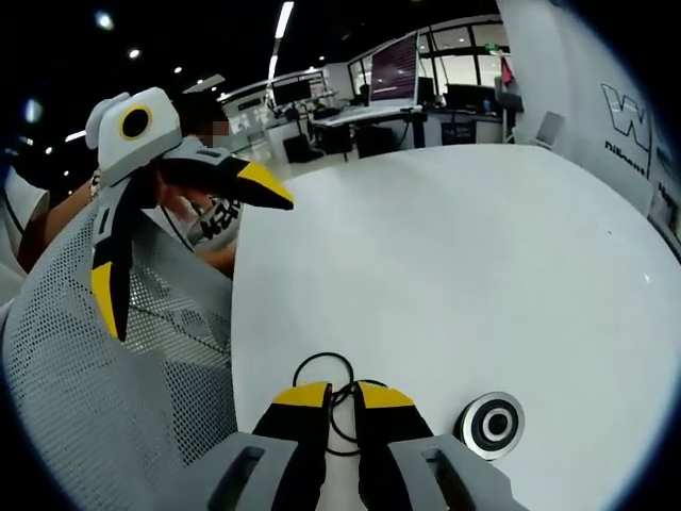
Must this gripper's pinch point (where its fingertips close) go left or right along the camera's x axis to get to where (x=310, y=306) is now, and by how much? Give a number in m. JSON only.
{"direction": "left", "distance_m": 0.033}

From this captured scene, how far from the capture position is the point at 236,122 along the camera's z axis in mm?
3583

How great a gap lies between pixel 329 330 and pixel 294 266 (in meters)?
0.091

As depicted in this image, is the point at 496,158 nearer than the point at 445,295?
No

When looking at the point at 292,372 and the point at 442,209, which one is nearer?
the point at 292,372

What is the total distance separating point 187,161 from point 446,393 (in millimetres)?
249

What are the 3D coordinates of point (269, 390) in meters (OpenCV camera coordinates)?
(-0.053, 0.087, 0.141)

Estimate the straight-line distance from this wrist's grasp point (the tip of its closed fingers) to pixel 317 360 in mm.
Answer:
37

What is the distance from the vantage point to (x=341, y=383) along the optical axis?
13.9 centimetres

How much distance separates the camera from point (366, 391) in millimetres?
95

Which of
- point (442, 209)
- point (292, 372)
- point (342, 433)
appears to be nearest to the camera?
point (342, 433)

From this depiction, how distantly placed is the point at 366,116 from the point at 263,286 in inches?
18.82

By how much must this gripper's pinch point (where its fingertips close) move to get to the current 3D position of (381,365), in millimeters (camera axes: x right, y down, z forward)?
(22, 3, 18)

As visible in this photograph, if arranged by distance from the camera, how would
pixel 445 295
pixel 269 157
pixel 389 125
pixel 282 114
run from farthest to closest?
1. pixel 269 157
2. pixel 282 114
3. pixel 389 125
4. pixel 445 295

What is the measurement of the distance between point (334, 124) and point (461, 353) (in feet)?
1.716

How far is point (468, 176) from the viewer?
349mm

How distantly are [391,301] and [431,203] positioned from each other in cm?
17.9

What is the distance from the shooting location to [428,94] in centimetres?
173.8

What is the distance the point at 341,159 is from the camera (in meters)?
2.846

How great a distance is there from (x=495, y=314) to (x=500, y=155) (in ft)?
1.824

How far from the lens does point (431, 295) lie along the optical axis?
178 mm

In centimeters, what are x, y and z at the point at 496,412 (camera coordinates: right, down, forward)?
(8.6, 7.9, 8.5)

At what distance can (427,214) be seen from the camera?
268 mm

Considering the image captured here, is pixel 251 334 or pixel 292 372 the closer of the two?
pixel 292 372

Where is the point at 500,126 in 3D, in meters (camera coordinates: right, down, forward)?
(1.483, -1.364, 1.392)

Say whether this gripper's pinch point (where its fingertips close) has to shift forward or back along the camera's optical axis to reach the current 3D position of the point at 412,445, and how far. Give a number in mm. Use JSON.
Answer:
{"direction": "back", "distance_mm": 74}

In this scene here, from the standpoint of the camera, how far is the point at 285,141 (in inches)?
113.67
